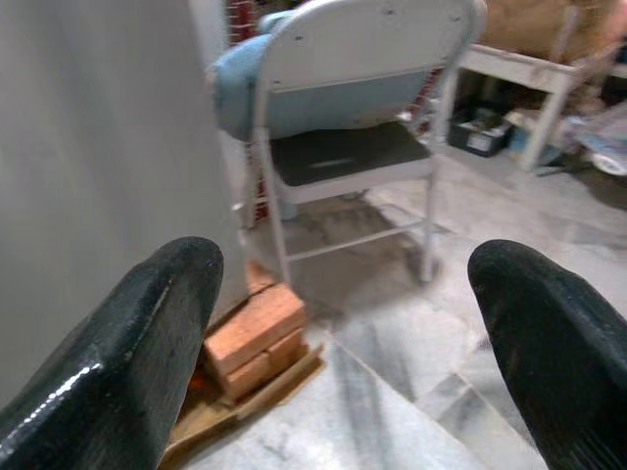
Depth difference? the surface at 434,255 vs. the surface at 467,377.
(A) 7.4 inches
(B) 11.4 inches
(B)
